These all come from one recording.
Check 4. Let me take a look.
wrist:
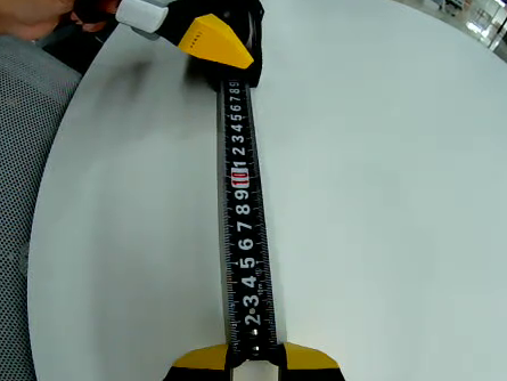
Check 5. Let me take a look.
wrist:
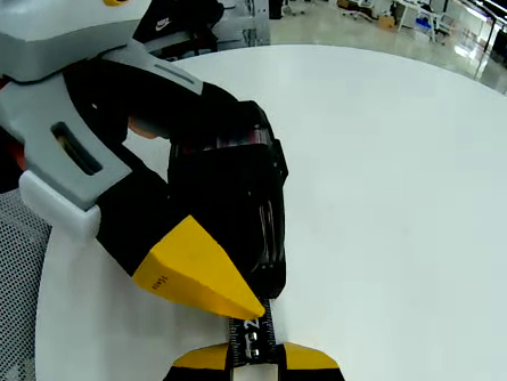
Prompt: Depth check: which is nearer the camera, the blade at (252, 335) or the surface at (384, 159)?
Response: blade at (252, 335)

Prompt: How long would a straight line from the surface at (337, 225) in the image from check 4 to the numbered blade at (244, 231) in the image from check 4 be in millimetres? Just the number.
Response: 59

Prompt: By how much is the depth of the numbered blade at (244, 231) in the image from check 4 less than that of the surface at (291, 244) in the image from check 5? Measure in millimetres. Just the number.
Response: 27

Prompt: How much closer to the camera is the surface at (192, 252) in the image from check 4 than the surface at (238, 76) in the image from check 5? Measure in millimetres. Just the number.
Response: 156

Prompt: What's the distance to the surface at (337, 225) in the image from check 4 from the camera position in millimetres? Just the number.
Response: 139

